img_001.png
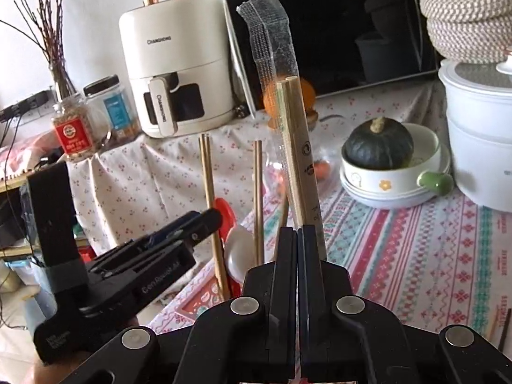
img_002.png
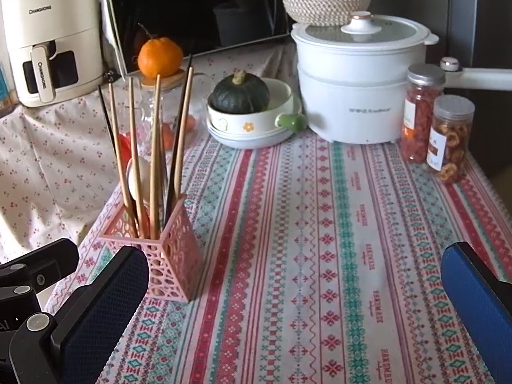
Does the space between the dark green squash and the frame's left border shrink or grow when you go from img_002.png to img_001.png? grow
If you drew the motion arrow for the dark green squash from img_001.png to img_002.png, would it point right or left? left
